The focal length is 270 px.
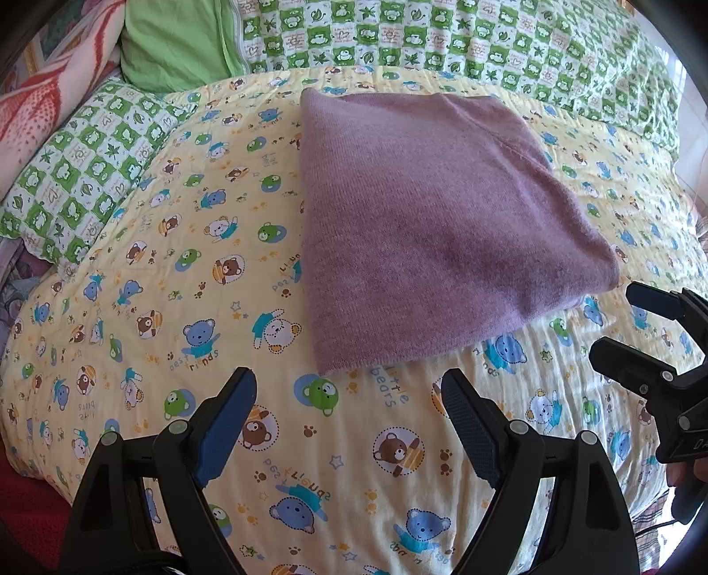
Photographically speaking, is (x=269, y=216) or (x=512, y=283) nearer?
(x=512, y=283)

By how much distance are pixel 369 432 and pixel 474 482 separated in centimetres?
8.3

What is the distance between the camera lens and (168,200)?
28.9 cm

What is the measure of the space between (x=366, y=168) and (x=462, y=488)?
0.24m

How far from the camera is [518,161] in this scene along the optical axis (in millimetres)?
190

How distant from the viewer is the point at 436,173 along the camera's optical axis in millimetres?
180

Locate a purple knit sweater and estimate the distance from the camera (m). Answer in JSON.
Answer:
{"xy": [425, 226], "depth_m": 0.165}

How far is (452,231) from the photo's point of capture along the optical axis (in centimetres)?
16.0

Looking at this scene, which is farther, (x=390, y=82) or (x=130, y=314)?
(x=390, y=82)

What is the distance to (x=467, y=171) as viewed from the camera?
0.18 meters

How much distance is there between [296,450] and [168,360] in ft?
0.43

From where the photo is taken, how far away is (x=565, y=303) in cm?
15.7

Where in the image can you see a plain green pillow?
(177, 44)

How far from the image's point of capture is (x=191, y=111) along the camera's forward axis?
1.191 feet

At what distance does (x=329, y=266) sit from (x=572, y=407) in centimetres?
22.5

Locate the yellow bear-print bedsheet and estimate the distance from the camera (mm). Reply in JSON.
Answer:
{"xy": [177, 274], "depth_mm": 235}

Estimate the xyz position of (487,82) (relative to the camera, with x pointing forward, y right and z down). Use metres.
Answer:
(0.366, 0.275, -0.428)

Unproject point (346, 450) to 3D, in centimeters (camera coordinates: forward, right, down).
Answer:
(15.6, -0.2, 9.9)

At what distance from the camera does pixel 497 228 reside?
0.514ft

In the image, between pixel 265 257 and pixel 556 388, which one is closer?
pixel 556 388
